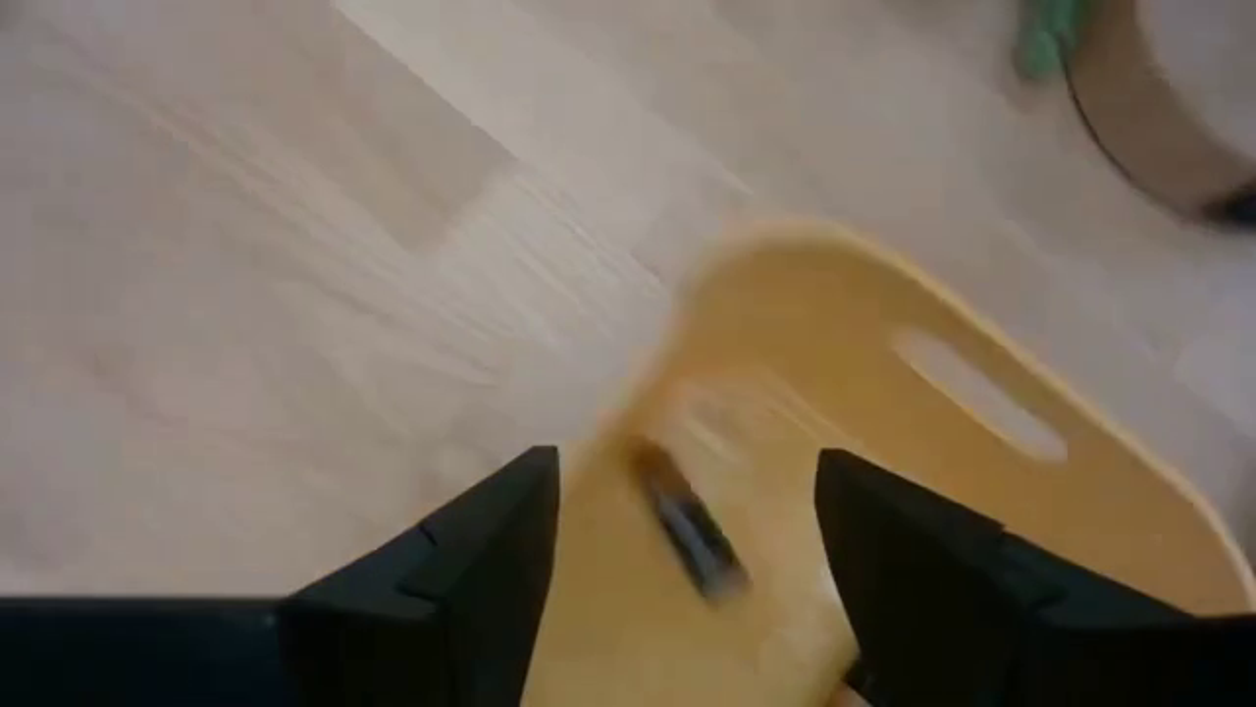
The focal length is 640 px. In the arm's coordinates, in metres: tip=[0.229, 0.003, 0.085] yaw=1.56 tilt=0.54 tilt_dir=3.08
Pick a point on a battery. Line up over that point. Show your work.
Battery: pixel (687, 531)
Where the gripper would land: (655, 467)
Offset right in the picture ≈ 0.010 m
Offset up in the picture ≈ -0.020 m
Picture right, in the arm's axes = (cos(yaw), sin(yaw)) = (cos(1.56), sin(1.56)) = (0.011, 1.000)
Picture up, in the arm's axes = (-sin(yaw), cos(yaw)) = (-1.000, 0.011)
Move = offset right * picture right + offset up * picture up = 0.010 * (0.011, 1.000) + (-0.020) * (-1.000, 0.011) = (0.020, 0.010) m
Target = tip + move = (0.229, 0.003) + (0.020, 0.010) = (0.249, 0.013) m
Length of the move = sqrt(0.020^2 + 0.010^2) = 0.022 m
Already lined up (within 0.02 m)? 0.022 >= 0.02, so no
